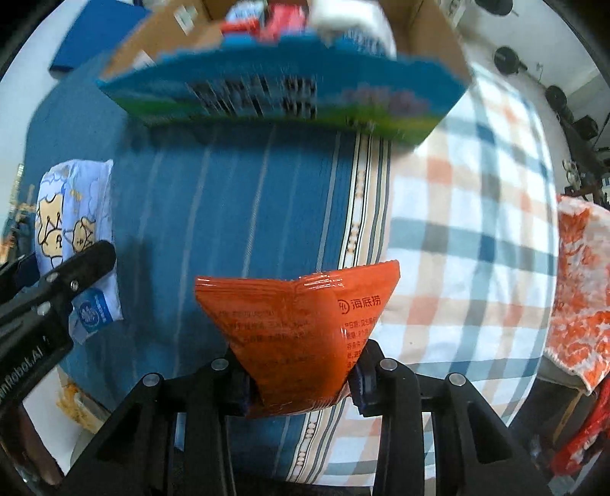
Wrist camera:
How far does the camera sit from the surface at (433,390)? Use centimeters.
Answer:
Its depth is about 6.7 cm.
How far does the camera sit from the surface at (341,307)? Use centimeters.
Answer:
Its depth is about 8.2 cm.
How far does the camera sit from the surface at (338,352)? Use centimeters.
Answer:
Its depth is about 8.0 cm.
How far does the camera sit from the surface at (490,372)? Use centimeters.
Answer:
Its depth is about 20.1 cm.
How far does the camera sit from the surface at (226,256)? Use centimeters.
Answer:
Its depth is about 22.2 cm.
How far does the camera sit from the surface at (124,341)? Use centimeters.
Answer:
Its depth is about 22.4 cm.
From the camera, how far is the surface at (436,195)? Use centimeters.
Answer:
The camera is 21.1 cm from the surface at (436,195).
